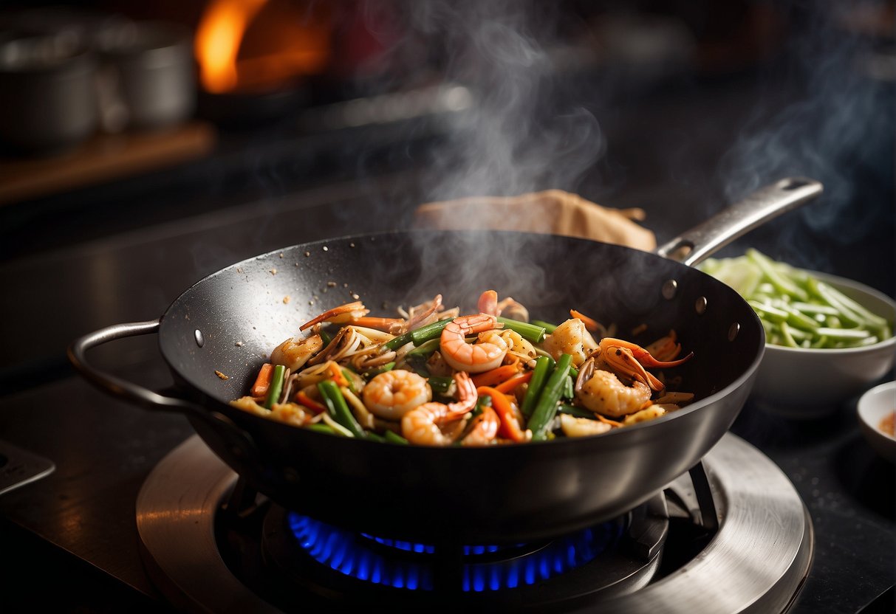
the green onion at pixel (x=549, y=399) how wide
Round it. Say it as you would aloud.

one centimetre

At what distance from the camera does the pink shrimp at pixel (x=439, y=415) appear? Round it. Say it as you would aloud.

sixty-five centimetres

